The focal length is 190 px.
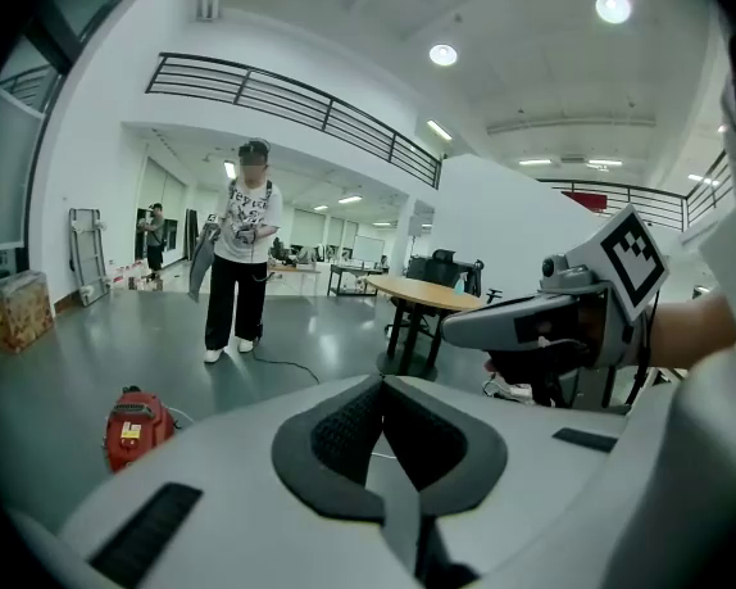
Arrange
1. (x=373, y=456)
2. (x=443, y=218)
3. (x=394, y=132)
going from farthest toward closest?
(x=443, y=218) > (x=394, y=132) > (x=373, y=456)

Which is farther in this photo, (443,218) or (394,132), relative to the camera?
(443,218)

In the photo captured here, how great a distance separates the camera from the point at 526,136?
158.59 inches

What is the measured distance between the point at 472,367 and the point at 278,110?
4606 millimetres

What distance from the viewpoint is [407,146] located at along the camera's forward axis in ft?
12.243

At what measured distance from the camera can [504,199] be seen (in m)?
3.001

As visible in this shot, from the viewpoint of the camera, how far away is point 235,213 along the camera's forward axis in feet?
3.862

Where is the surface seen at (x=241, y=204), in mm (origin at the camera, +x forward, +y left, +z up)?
(1171, 913, 625)

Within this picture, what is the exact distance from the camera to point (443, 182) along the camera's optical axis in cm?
422.0

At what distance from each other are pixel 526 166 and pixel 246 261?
950.0cm

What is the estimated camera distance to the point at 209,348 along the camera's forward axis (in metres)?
1.294

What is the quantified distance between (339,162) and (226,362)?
336.8cm

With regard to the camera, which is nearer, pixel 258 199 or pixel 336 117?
pixel 258 199

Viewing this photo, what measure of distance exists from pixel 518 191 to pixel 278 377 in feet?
15.011

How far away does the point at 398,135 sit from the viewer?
11.370ft

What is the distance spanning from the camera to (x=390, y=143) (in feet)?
11.397

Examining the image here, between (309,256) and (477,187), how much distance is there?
382.1cm

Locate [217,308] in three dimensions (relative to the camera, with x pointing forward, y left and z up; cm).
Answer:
(132.6, 118.6, -12.7)

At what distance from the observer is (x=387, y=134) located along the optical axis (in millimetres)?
3388

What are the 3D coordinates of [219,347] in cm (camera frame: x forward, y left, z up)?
(134.8, 119.4, -43.8)

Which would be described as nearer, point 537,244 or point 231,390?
point 231,390

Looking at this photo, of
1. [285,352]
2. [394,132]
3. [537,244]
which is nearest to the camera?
[285,352]

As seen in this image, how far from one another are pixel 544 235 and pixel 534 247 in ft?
0.905
